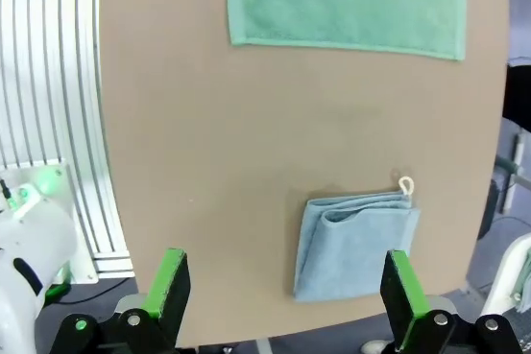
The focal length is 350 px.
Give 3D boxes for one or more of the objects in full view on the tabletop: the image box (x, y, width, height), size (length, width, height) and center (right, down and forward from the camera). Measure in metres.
folded blue towel: [294, 192, 126, 109], [0.179, 0.169, 0.036], [0.134, 0.108, 0.497] m

